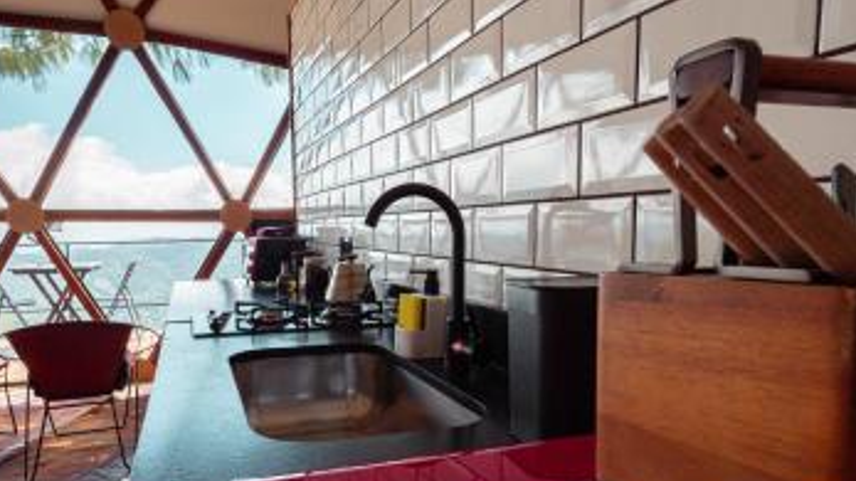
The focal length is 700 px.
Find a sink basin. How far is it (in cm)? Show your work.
Location: (344, 393)
Edges: (238, 386), (484, 410)
Span in pixels = sqrt((484 - 238)^2 + (410 - 386)^2) = 247 px
Physical span: about 34.8 cm
Distance from the camera = focal length * physical span / span in pixels = 700 * 34.8 / 247 = 98.6 cm
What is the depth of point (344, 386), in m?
1.006
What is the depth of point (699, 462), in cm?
39.9
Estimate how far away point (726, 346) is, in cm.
38.4
